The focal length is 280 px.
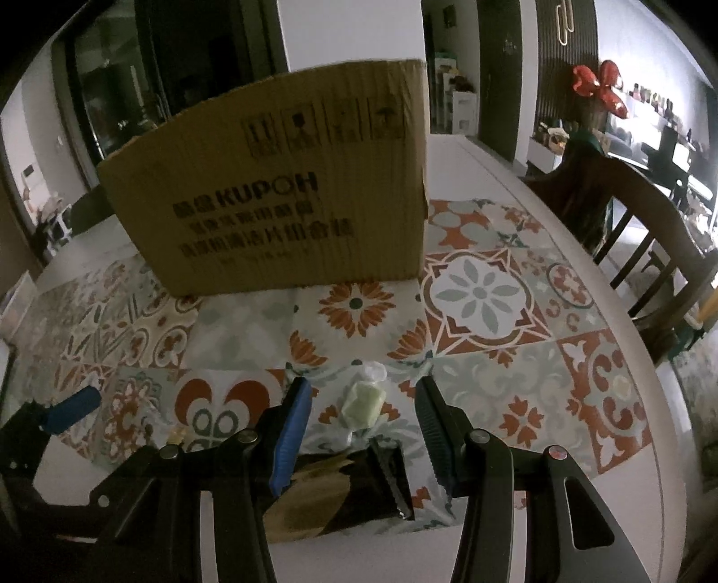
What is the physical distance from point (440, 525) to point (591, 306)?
195 mm

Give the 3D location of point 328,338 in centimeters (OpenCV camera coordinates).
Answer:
(-2.3, 2.0, 17.9)

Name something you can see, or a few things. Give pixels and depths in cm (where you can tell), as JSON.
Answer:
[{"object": "white round table", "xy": [664, 449]}, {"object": "red bow decoration", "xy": [601, 85]}, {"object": "pale green wrapped candy", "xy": [366, 402], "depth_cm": 14.1}]

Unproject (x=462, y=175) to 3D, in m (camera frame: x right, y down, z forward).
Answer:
(0.133, -0.179, 0.325)

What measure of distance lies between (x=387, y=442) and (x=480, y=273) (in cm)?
14.4

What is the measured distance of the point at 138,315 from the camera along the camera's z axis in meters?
0.218

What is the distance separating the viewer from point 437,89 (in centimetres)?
258.1

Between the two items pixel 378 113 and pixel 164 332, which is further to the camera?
pixel 164 332

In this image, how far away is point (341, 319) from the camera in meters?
0.188

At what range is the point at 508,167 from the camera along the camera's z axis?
2081mm

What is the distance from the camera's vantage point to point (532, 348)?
15.6 cm

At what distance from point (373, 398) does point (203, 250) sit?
157 millimetres

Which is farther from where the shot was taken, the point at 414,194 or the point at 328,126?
the point at 414,194

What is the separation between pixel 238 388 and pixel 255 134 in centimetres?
15.0

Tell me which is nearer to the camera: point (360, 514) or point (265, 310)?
point (360, 514)

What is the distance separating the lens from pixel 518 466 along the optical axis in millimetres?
63

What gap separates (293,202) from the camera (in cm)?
15.0

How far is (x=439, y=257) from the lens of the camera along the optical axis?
220 millimetres
